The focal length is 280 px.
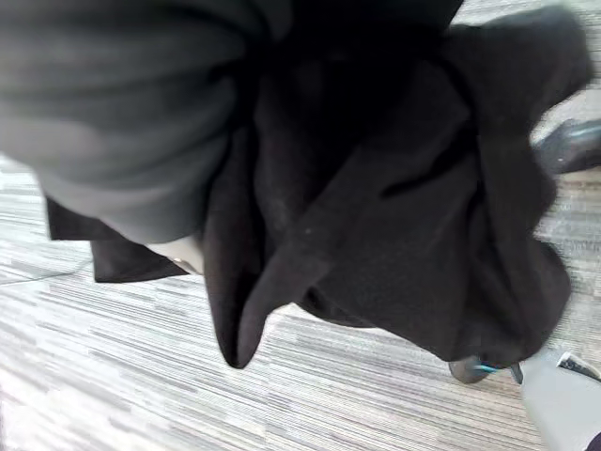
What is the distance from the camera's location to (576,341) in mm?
530

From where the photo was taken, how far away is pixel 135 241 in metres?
0.094

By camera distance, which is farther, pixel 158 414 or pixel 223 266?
pixel 158 414

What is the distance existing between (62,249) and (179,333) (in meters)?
0.675

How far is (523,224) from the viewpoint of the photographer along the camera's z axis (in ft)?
0.360

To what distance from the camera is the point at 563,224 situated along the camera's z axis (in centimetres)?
54.2

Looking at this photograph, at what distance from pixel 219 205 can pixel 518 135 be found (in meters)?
0.096

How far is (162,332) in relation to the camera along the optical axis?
1.003 m

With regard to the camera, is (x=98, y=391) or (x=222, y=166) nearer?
(x=222, y=166)

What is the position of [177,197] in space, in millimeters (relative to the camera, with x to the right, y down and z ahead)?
(-33, -11, 80)

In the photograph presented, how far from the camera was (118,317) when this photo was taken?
1079mm

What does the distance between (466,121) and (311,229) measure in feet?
0.169

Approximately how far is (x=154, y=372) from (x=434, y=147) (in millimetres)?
1195

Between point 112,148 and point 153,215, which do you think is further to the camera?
point 153,215

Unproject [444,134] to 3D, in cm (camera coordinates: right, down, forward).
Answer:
(4.0, -2.7, 7.5)

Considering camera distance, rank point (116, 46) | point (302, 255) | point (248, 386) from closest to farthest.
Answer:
1. point (116, 46)
2. point (302, 255)
3. point (248, 386)

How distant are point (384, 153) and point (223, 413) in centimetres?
105.6

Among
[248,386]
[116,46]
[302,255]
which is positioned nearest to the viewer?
[116,46]

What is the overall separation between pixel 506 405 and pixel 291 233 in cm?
81.7

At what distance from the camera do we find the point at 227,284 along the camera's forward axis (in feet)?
0.282

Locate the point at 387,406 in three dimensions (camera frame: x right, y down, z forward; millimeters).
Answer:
(240, 430, 719)

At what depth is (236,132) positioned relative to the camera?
76 millimetres

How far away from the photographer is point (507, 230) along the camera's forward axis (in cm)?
9.6
